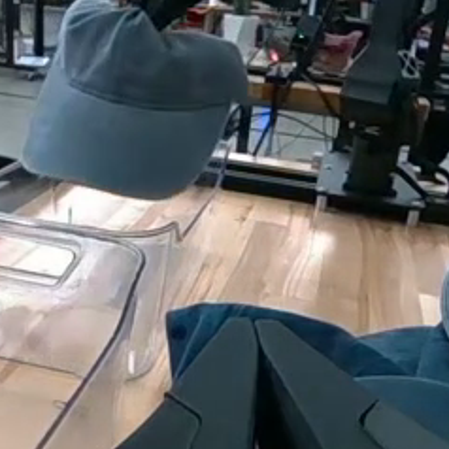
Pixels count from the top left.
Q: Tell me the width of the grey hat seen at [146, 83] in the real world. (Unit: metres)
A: I'd put it at 0.142 m.
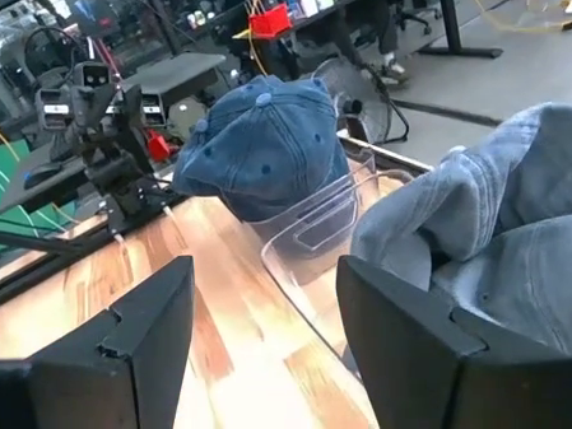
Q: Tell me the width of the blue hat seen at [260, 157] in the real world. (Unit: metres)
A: I'd put it at 0.204 m.
